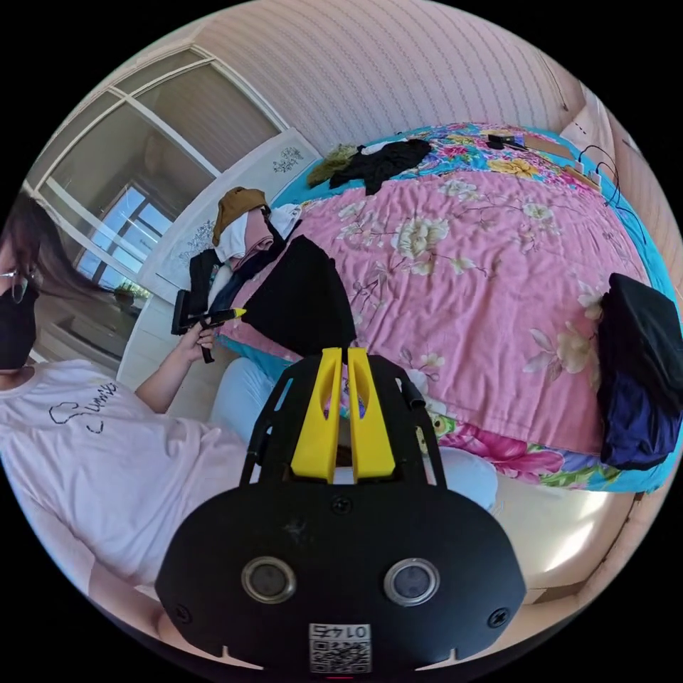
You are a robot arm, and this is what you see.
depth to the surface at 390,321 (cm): 37
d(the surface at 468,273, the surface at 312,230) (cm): 60
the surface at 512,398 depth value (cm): 22
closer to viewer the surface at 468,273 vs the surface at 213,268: surface at 468,273
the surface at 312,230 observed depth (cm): 69
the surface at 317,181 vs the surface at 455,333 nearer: surface at 455,333
